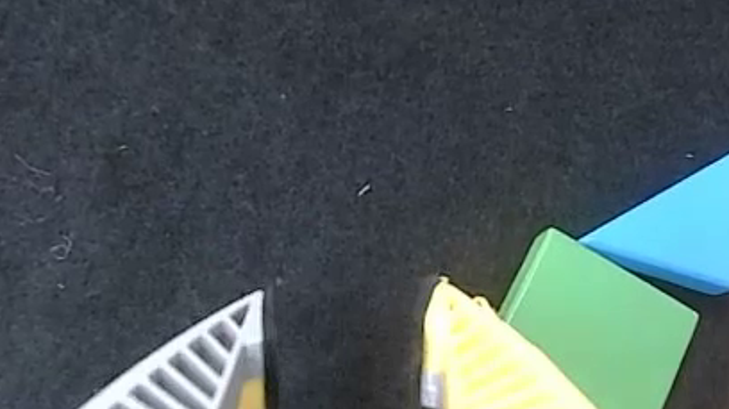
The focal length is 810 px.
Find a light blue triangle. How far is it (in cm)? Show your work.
Position in the image: (678, 231)
Opposite edges: (662, 190), (722, 294)
Apparent size = √((722 - 662)² + (294 - 190)²) = 120 px
Real size ≈ 2.5 cm
Distance from the camera = focal length × real size / apparent size = 810 × 2.5 / 120 = 16.9 cm
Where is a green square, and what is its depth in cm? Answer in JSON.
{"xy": [606, 331], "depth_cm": 15.9}
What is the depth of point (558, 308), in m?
0.16
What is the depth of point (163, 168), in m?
0.17
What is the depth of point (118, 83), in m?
0.17
